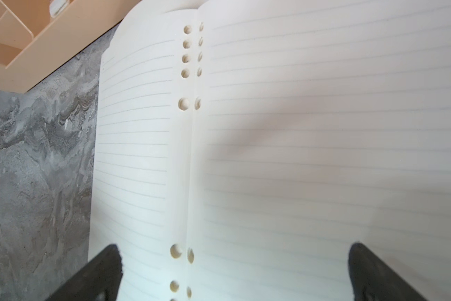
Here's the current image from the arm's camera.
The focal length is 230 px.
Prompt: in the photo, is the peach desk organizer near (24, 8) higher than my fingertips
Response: Yes

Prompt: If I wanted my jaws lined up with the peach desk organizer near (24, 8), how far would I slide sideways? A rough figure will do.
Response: Left by 24 centimetres

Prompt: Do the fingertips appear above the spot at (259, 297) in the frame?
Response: Yes

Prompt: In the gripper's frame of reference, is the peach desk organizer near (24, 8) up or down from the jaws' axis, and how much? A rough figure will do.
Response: Up by 8 centimetres

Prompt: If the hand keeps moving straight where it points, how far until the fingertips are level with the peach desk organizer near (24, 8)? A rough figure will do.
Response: Roughly 22 centimetres

